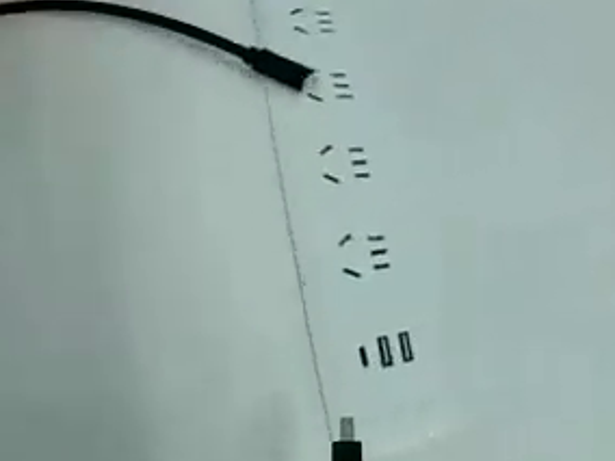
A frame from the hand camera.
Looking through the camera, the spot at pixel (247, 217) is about 7.2 inches away.
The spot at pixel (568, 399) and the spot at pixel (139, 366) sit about 8.3 inches from each other.
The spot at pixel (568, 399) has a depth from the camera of 8.0 inches.
